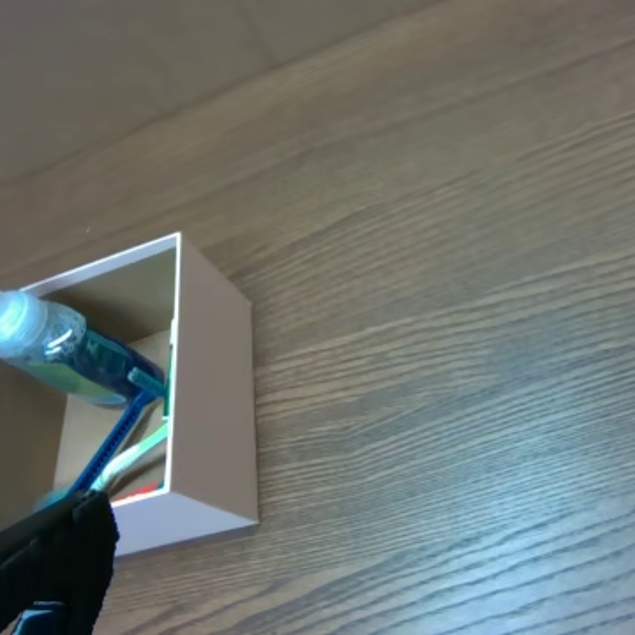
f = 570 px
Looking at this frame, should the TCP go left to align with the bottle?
Yes.
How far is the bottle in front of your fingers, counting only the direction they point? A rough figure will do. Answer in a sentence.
Looking down the gripper's axis, the fingertips are behind the bottle by 272 millimetres.
